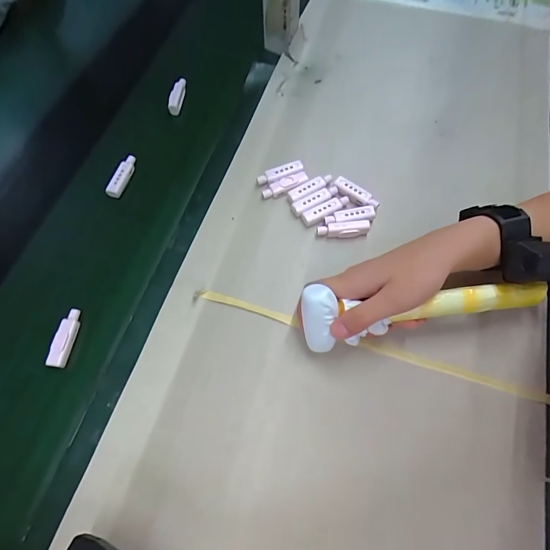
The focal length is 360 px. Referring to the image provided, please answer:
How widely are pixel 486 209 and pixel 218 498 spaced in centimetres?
35.2

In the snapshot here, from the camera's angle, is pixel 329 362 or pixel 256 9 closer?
pixel 329 362

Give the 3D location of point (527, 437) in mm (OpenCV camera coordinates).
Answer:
(224, 144, 318)

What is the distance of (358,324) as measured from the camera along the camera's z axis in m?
0.30

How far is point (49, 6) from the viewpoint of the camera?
591 mm

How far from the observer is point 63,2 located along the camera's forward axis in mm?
593

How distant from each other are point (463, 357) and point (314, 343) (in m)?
0.15

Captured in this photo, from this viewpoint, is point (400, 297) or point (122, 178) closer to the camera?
point (400, 297)

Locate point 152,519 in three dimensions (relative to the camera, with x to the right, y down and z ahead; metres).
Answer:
(-0.097, 0.193, 0.283)

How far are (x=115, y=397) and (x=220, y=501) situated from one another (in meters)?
0.13

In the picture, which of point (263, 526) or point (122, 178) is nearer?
point (263, 526)

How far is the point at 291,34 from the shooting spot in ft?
1.58

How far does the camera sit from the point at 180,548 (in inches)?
10.88

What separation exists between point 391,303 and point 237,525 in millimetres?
220

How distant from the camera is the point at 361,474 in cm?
32.0

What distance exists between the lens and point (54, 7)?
0.60 meters

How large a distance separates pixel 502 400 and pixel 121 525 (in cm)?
33.9

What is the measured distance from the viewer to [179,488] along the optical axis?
11.82 inches

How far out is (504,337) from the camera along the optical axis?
0.35m

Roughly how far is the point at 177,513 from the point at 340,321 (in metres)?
0.20

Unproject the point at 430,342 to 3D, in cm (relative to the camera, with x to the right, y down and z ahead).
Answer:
(15.0, 6.6, 34.7)
